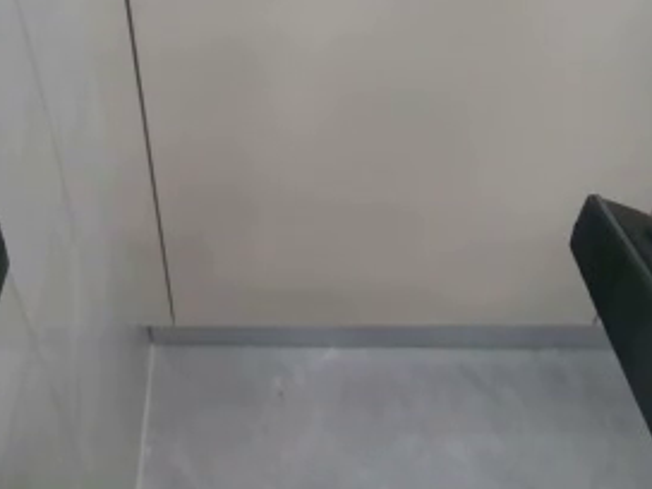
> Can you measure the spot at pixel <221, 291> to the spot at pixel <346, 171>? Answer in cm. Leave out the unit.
16.8
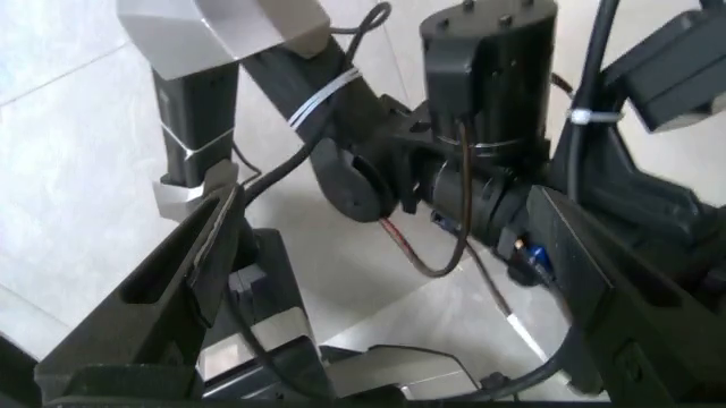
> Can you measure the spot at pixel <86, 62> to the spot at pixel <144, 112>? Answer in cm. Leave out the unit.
11.2
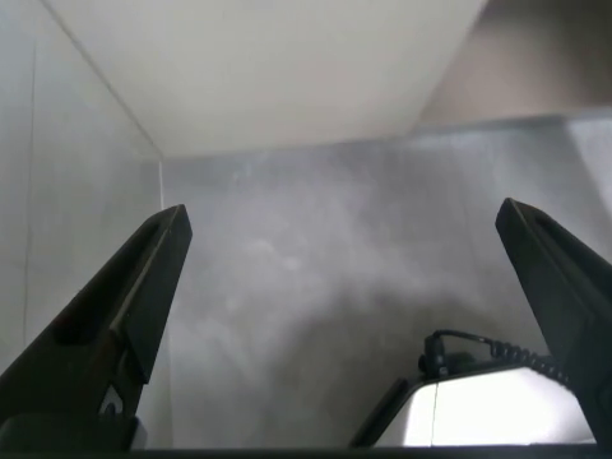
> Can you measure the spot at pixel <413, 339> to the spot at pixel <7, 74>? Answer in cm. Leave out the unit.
64.9
